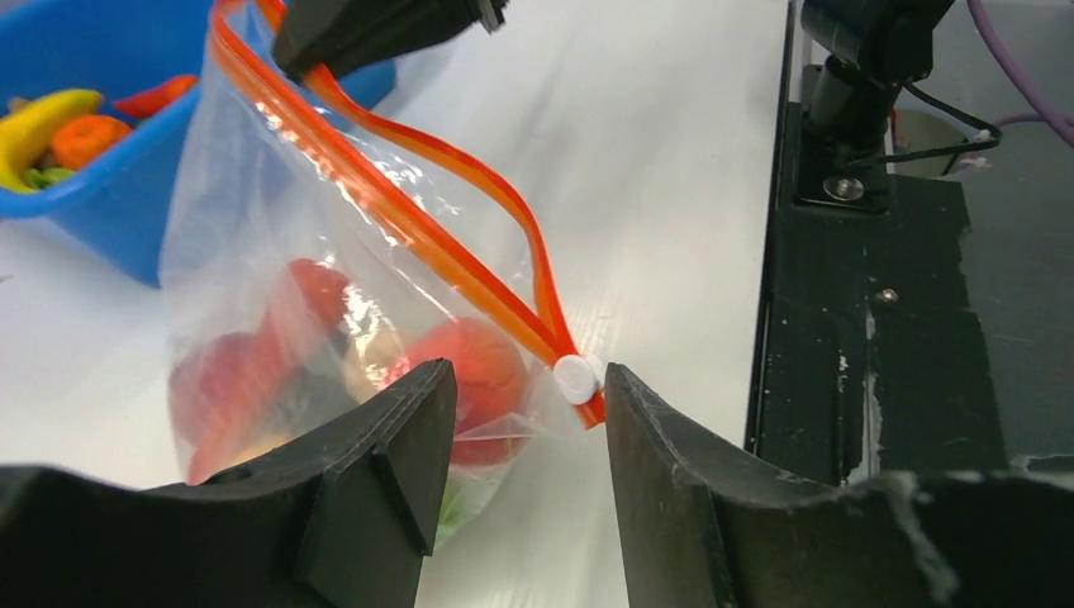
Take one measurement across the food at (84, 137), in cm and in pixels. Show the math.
Real span ≈ 6.0 cm
Endpoints: (56, 159), (112, 118)
Span in pixels = √((112 - 56)² + (159 - 118)²) = 69 px
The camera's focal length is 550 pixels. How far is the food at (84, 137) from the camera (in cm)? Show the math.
Depth = focal length · real span / span in pixels = 550 · 6.0 / 69 = 47.8 cm
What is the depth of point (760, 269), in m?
0.407
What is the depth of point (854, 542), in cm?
3.5
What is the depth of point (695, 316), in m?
0.388
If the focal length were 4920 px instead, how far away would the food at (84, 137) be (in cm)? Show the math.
Depth = focal length · real span / span in pixels = 4920 · 6.0 / 69 = 427.8 cm
